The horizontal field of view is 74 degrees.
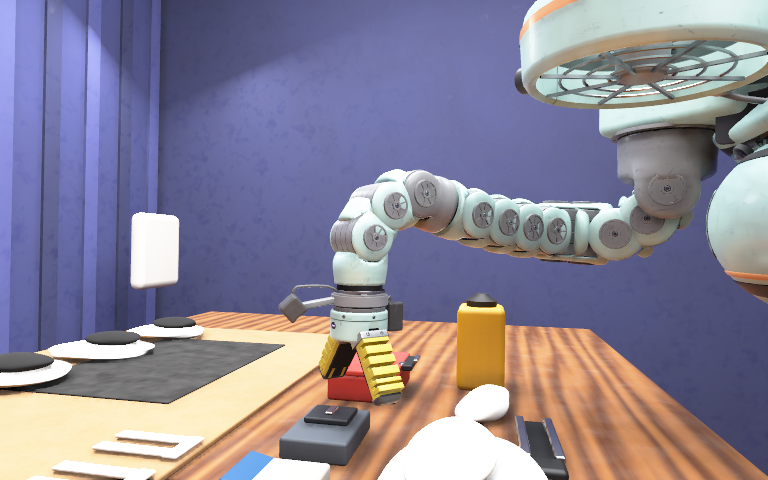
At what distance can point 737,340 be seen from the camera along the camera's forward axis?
6.760 ft

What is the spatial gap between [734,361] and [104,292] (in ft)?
8.71

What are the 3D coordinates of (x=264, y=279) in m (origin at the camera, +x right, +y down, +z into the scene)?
(-0.576, 0.190, 2.466)

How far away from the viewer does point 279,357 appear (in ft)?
3.45

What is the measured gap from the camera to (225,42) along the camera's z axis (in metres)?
2.52

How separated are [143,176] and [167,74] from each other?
541 millimetres

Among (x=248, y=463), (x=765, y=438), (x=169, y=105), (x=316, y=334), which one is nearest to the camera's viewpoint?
(x=248, y=463)

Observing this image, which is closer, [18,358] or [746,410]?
[18,358]

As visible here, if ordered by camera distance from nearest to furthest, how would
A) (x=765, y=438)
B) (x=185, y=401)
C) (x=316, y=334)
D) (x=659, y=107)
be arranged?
(x=659, y=107), (x=185, y=401), (x=316, y=334), (x=765, y=438)

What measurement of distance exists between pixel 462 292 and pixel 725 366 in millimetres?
1088

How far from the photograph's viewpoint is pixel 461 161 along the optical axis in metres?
2.28

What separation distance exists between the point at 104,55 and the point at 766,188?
8.033 ft

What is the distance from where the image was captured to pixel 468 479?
0.42m

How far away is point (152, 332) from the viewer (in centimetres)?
118.9

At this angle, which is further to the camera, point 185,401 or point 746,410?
point 746,410

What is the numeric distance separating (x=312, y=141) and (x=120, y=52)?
93.8 centimetres

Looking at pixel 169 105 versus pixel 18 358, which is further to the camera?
pixel 169 105

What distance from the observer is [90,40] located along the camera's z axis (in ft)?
6.96

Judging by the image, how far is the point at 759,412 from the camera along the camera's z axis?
80.42 inches

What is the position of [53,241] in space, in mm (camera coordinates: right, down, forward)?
(-1264, 6, 1956)

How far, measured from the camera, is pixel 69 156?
80.32 inches

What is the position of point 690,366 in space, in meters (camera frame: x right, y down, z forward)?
(1.255, 0.518, 2.094)

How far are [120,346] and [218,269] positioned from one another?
1.52m
